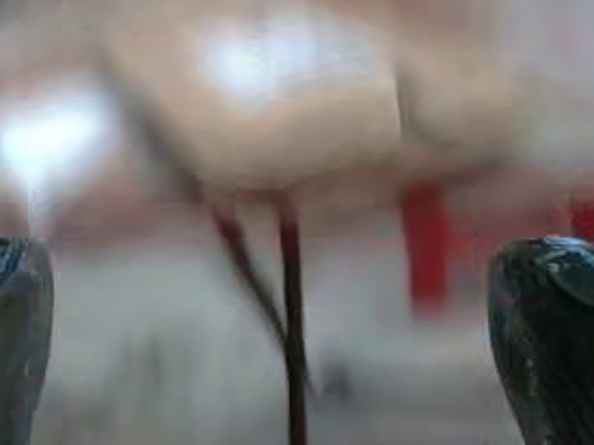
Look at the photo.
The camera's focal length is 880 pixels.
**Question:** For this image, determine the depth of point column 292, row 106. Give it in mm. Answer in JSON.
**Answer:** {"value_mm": 414}

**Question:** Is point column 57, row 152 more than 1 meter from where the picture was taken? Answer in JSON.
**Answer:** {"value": false}

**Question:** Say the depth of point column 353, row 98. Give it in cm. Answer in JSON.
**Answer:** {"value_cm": 41.1}

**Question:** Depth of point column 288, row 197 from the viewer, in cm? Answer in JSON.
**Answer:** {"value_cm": 35.5}

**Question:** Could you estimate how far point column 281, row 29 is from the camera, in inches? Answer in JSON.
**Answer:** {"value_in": 20.8}

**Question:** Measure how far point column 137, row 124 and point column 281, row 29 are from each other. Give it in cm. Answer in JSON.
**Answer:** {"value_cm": 12.5}

